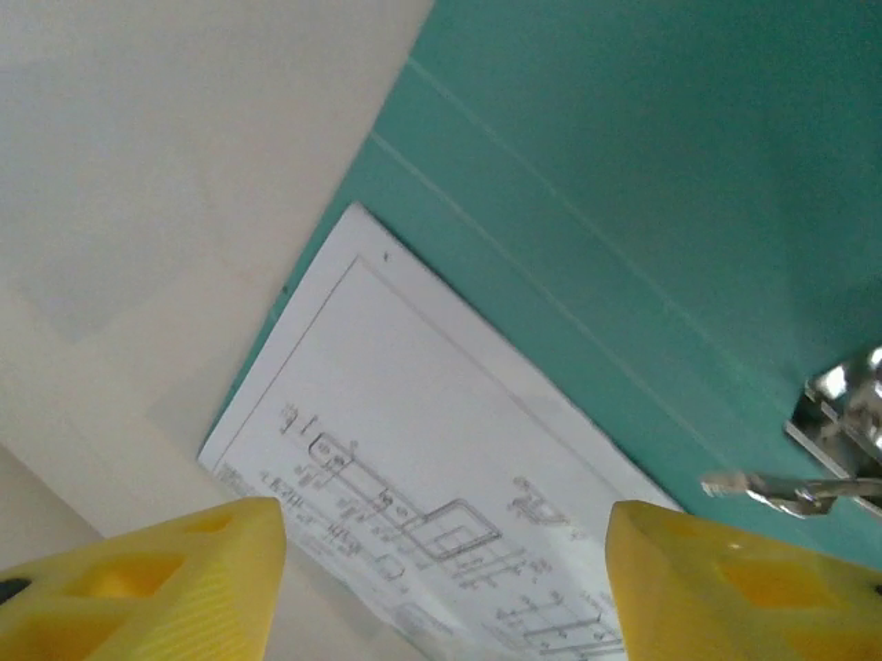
Relative to the clip at (827, 441), which way is the teal cover at (620, 179) in the photo: right or left?
Answer:
Left
In the image, does the clip at (827, 441) appear up or down from the teal cover at (620, 179)?
Answer:
Down
